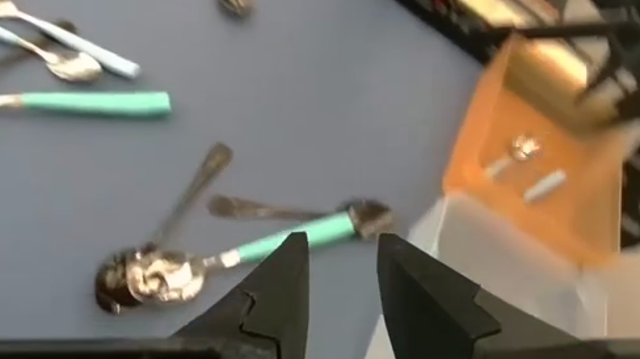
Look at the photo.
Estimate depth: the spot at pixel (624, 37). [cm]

37.0 cm

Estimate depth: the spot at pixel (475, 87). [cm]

59.3 cm

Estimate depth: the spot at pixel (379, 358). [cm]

35.1 cm

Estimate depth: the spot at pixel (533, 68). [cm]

59.6 cm

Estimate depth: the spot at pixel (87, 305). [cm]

28.9 cm

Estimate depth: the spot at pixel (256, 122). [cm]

41.7 cm

